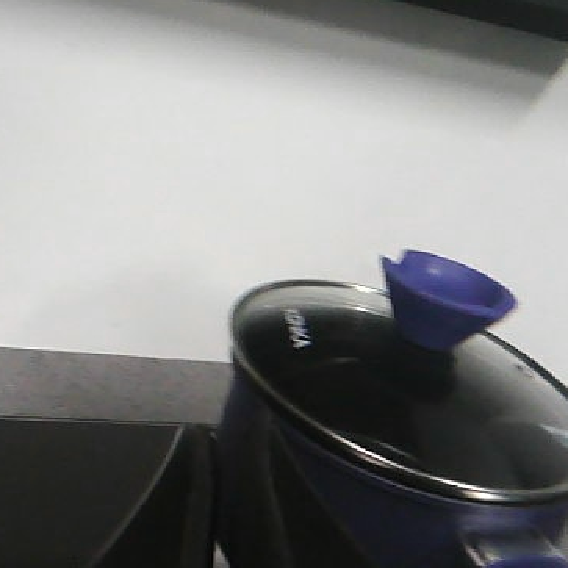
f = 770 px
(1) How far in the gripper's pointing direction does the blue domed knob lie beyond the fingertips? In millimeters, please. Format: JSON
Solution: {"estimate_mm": 179}
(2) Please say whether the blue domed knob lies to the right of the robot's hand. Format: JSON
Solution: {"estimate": true}
